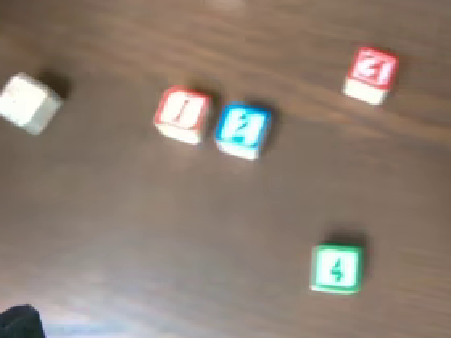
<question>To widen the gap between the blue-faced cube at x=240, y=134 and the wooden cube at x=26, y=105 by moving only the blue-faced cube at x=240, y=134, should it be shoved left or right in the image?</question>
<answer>right</answer>
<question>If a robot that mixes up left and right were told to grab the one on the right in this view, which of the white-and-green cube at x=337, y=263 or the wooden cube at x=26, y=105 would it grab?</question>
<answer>the wooden cube</answer>
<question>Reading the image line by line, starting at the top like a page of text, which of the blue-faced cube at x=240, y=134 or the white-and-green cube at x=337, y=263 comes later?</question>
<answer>the white-and-green cube</answer>
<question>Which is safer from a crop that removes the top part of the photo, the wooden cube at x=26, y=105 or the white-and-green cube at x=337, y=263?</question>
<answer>the white-and-green cube</answer>
